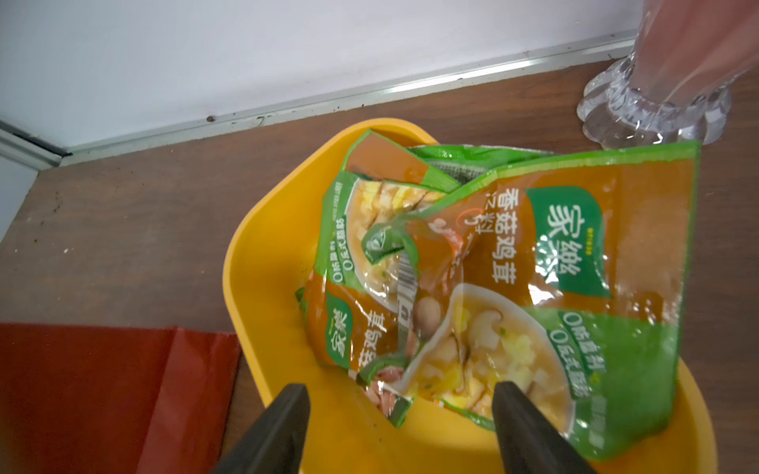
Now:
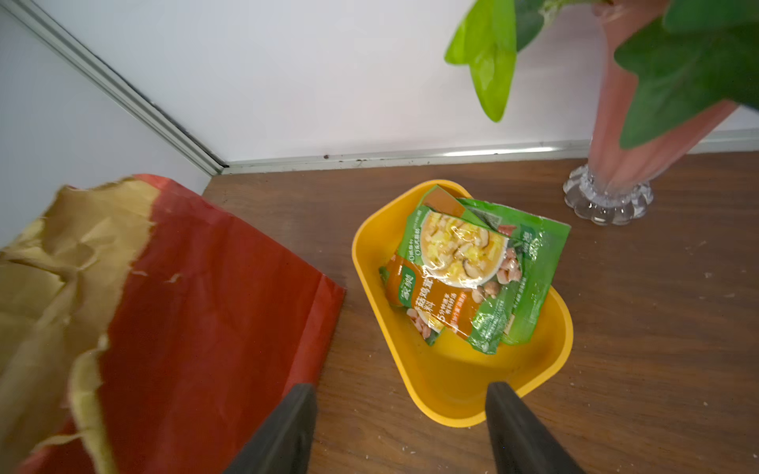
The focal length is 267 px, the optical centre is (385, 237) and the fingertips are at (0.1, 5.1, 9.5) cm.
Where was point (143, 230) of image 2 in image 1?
out of view
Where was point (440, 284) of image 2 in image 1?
[400, 322]
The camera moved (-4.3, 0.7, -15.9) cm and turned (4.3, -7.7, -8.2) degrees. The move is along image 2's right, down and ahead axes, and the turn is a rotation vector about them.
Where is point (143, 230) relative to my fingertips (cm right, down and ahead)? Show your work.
Match in image 1: out of view, so can't triangulate
Depth by eye ≈ 16.7 cm
Right of the camera = (x - centre x) · depth / focal length = (143 - 385) · 16.7 / 267 = -15.1 cm
Down from the camera = (y - centre y) · depth / focal length = (230 - 237) · 16.7 / 267 = -0.4 cm
Offset = (right, down, depth) - fingertips = (-15.1, -0.4, 16.7) - (0.1, 5.1, 9.5) = (-15.2, -5.5, 7.2) cm
If I closed now, would that point be between the fingertips? no
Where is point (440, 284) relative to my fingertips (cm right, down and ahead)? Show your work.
Match in image 1: (400, 322)
Lens distortion: small
With the camera's turn undone = (400, 322) rotated by (-4.3, 7.7, 8.2) degrees = (423, 350)
Disparity in y = 350 - 284 = 66 px
Pixels from centre = 350 - 237 = 113 px
Depth = (focal length · move down - pixels from centre · move ahead) / disparity = (267 · 0.7 - 113 · (-15.9)) / 66 = (186.9 - (-1796.7)) / 66 = 1983.6 / 66 = 30.1 cm
Right of the camera ≈ 6.3 cm
Down from the camera ≈ 5.0 cm
Offset = (right, down, depth) - fingertips = (6.3, 5.0, 30.1) - (0.1, 5.1, 9.5) = (6.2, -0.1, 20.6) cm
If I closed now, would that point be between the fingertips? no
